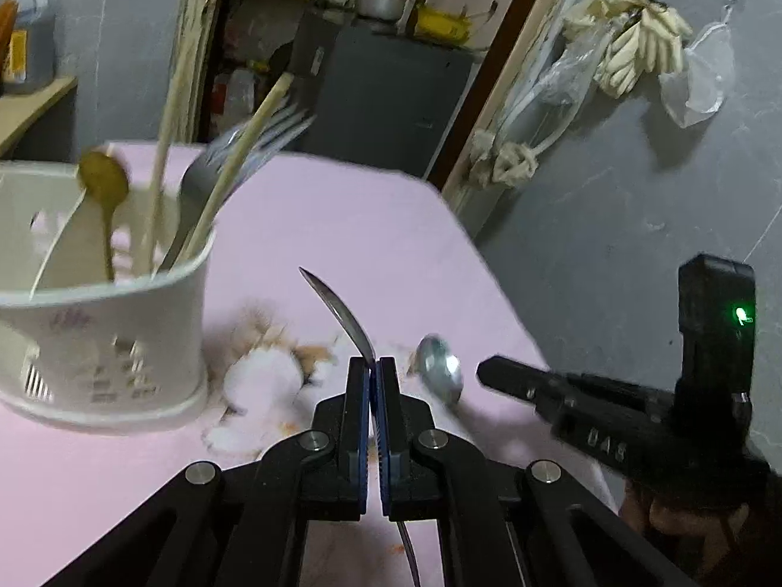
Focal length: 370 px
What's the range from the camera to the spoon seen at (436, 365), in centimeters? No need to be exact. 27 cm
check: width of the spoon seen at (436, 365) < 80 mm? Yes
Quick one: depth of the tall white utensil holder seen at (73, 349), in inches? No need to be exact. 4 in
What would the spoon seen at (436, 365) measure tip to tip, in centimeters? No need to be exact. 5 cm
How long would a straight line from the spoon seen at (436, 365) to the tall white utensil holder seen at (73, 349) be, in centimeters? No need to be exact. 24 cm
